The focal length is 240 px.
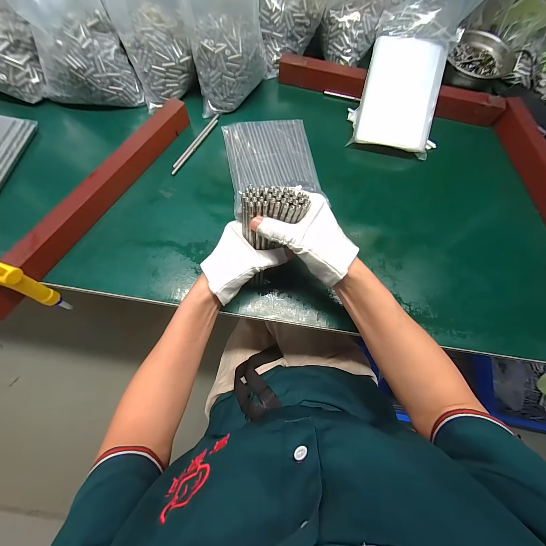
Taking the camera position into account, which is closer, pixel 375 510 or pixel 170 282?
pixel 375 510

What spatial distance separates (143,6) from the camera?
391 millimetres

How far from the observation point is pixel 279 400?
14.77 inches

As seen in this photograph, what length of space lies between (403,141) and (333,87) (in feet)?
0.567

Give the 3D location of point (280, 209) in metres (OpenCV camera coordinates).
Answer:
(0.008, -0.062, 0.238)

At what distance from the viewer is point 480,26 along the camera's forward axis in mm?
465

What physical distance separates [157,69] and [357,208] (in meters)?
0.392

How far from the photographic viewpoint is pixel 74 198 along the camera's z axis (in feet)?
1.090

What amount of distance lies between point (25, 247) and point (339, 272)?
1.223ft

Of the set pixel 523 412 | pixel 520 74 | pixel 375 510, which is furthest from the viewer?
pixel 523 412

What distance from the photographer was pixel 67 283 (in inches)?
13.33

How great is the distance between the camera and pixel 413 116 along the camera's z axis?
400mm

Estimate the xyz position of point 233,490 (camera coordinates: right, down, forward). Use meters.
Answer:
(-0.026, 0.145, 0.163)

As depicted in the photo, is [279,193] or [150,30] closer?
[279,193]

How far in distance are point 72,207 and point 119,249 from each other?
0.252 feet

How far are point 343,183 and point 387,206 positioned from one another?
0.256 ft

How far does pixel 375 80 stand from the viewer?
1.300ft

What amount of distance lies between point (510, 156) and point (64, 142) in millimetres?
849

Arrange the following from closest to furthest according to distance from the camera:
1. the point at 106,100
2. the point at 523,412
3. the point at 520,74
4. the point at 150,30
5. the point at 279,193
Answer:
1. the point at 279,193
2. the point at 150,30
3. the point at 106,100
4. the point at 520,74
5. the point at 523,412

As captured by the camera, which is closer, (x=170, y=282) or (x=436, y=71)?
(x=170, y=282)

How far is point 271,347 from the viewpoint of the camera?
50.3 cm

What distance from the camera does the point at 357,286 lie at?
25.3 cm

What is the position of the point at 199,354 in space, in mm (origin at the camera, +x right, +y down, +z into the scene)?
(-91, 101, 303)
